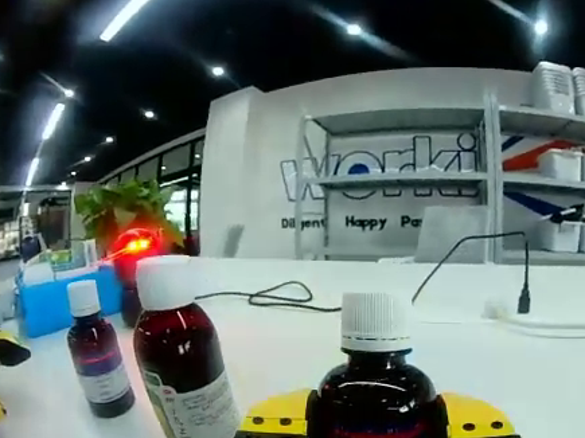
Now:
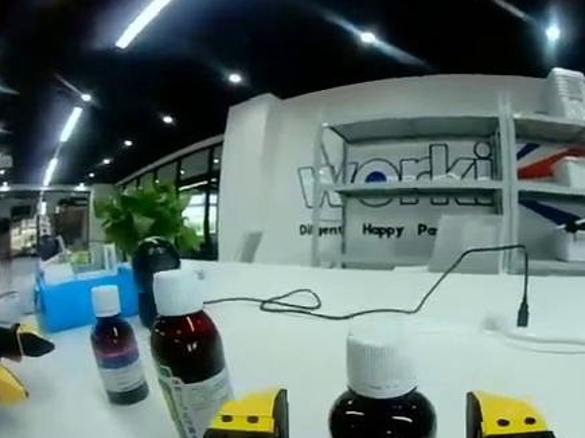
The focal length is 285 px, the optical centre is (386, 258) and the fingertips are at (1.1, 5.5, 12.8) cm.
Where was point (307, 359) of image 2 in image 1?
[302, 354]
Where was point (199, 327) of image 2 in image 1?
[192, 324]
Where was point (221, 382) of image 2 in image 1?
[219, 389]
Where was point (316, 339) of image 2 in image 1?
[310, 332]
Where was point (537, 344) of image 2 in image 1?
[538, 330]
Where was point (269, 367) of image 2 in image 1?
[264, 365]
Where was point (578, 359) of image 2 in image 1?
[578, 344]
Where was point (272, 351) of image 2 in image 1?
[266, 347]
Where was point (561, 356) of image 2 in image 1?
[566, 342]
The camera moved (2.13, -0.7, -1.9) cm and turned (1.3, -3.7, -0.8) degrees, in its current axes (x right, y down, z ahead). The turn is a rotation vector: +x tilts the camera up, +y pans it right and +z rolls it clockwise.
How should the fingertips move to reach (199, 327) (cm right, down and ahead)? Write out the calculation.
In image 1: (192, 324)
Lens distortion: too large to triangulate
Estimated depth ≈ 12.9 cm
Right of the camera ≈ -10.3 cm
Down from the camera ≈ 3.8 cm
Offset = (right, down, depth) − fingertips = (-10.3, 3.8, 12.9) − (1.1, 5.5, 12.8) = (-11.4, -1.7, 0.1) cm
Between the fingers? no
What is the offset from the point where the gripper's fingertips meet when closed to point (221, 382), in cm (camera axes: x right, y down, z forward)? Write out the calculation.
In image 1: (219, 389)
Lens distortion: too large to triangulate
Estimated depth ≈ 13.4 cm
Right of the camera ≈ -9.6 cm
Down from the camera ≈ 7.2 cm
Offset = (right, down, depth) − fingertips = (-9.6, 7.2, 13.4) − (1.1, 5.5, 12.8) = (-10.7, 1.7, 0.6) cm
Between the fingers? no
